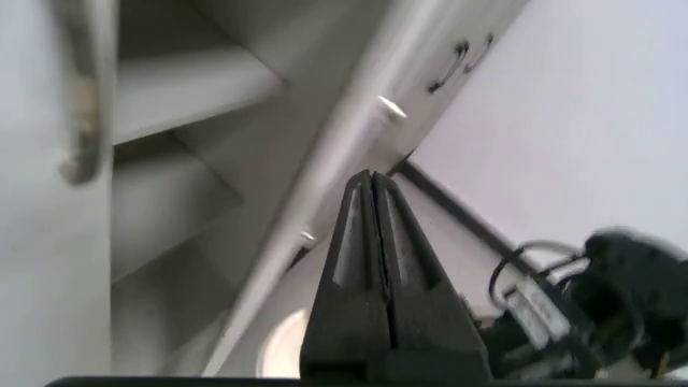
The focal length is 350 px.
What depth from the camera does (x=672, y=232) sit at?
824 millimetres

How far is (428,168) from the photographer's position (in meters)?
1.071
